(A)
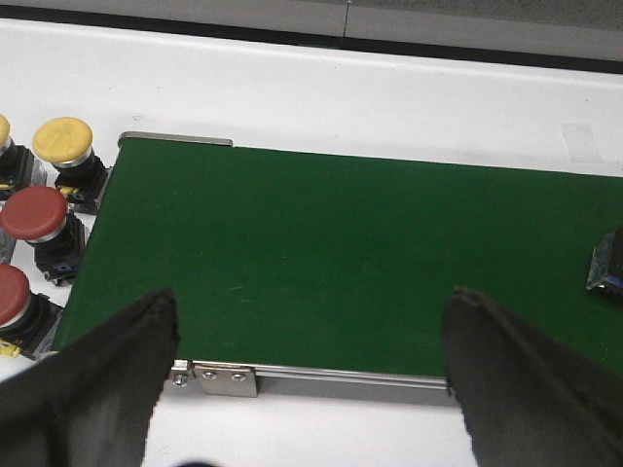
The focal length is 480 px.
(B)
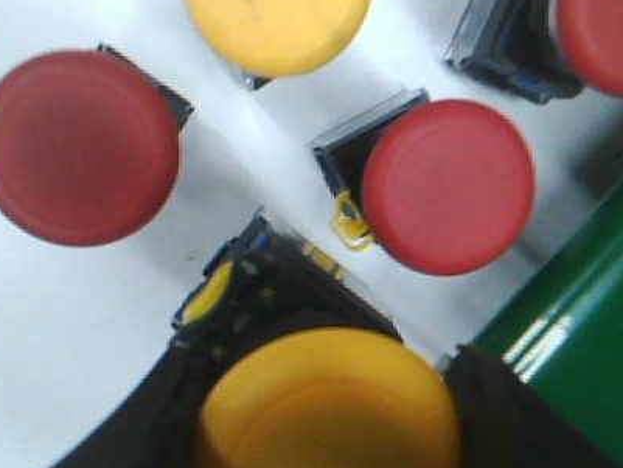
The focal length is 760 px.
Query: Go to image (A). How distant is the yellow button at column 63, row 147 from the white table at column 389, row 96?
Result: ~28.8 cm
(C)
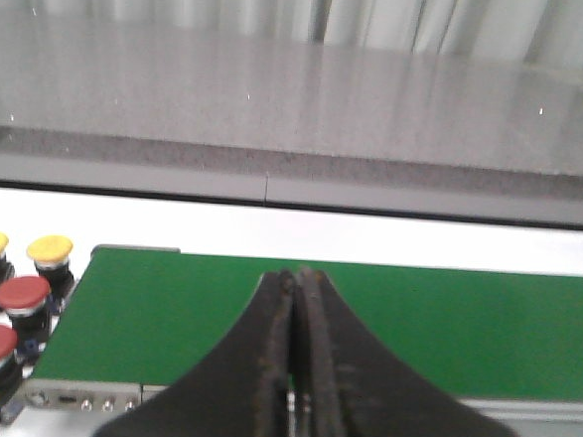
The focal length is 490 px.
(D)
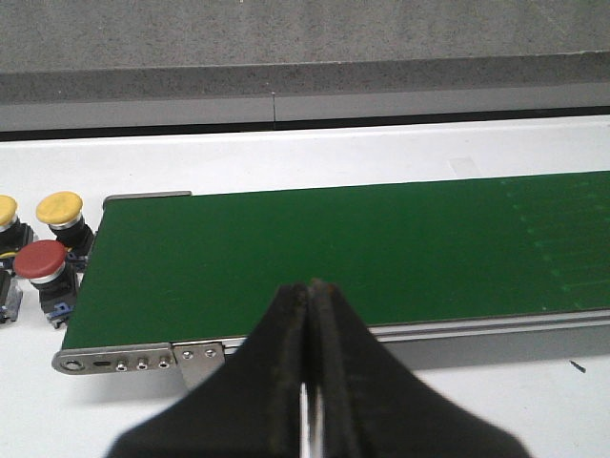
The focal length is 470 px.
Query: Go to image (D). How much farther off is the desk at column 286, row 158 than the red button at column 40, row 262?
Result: Close to 21.0 cm.
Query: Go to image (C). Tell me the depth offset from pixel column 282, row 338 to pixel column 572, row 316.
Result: by 35.6 cm
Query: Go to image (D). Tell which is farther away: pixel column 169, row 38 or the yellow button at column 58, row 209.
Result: Probably pixel column 169, row 38.
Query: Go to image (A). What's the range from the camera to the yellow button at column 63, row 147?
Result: About 31.9 cm from the camera.
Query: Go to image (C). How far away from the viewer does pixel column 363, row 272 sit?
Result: It's roughly 46.5 cm from the lens.
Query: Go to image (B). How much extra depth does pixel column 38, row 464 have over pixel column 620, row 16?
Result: Estimated 8.0 cm.
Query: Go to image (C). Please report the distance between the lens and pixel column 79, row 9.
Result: It's roughly 99.4 cm from the lens.
